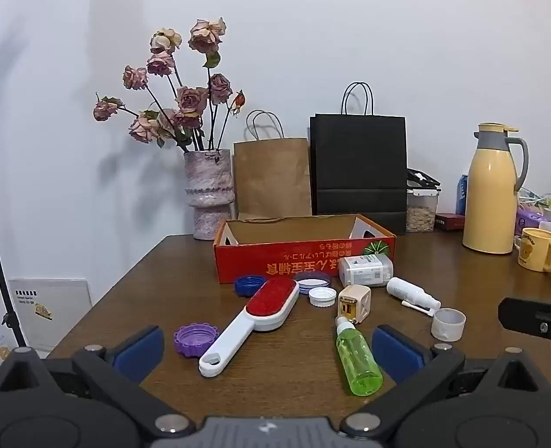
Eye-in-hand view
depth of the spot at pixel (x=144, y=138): 27.7 in
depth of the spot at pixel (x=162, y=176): 37.0 in
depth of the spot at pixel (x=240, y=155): 35.4 in
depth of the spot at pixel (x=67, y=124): 35.0 in
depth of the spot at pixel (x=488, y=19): 32.4 in
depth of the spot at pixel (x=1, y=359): 37.1 in
